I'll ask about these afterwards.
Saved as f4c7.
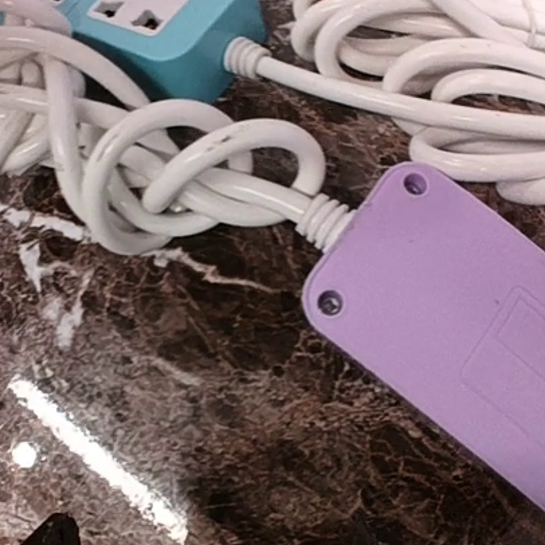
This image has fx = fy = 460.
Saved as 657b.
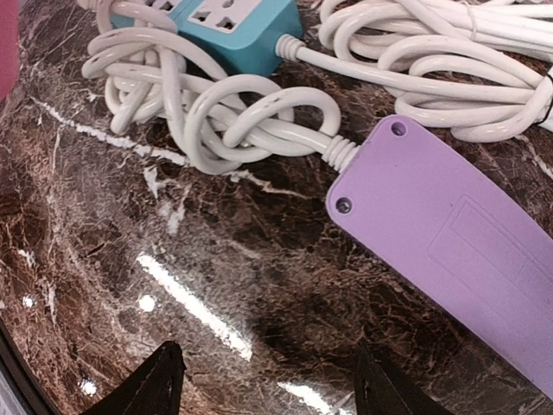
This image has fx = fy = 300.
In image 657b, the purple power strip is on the right.
